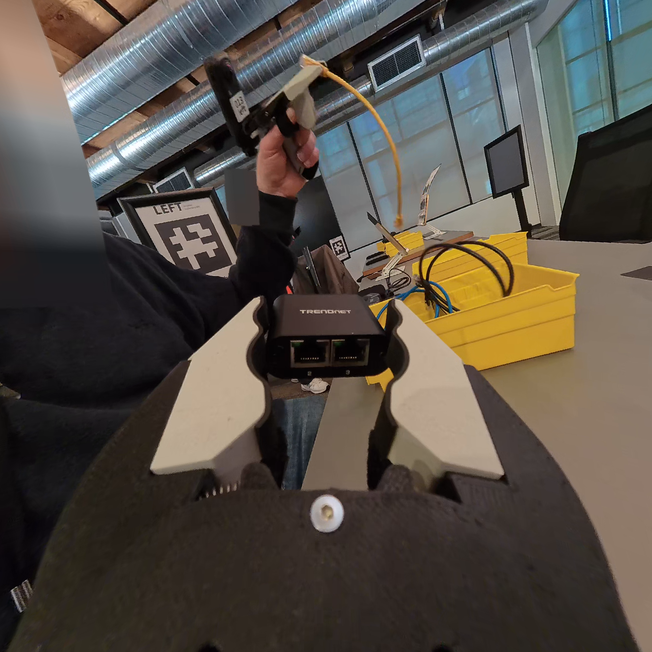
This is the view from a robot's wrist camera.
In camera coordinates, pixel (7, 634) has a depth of 16.3 centimetres.
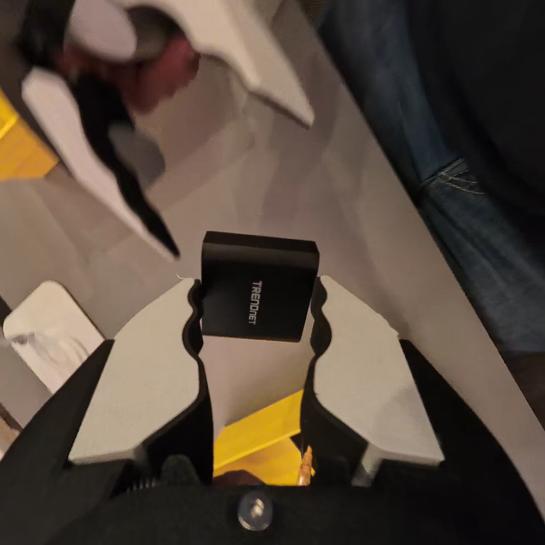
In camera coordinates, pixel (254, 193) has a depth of 36.0 centimetres.
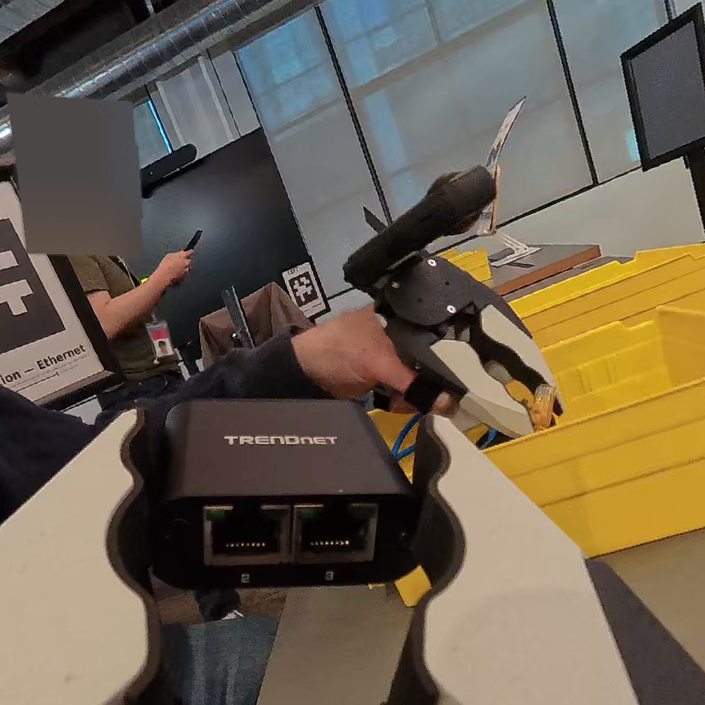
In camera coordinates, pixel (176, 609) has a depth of 98.6 centimetres.
